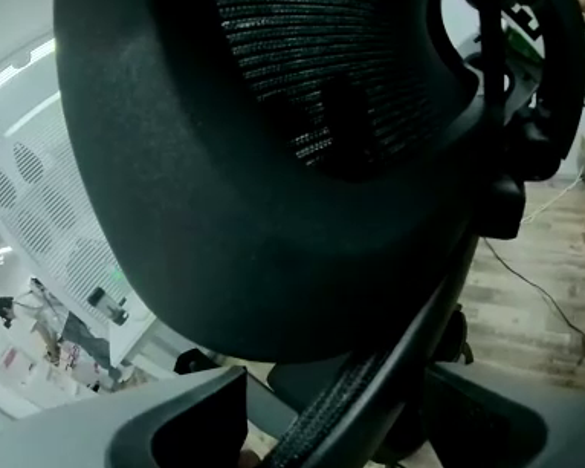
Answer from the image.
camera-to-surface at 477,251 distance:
1098 mm
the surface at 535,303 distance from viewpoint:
684 mm
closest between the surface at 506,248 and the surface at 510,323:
The surface at 510,323
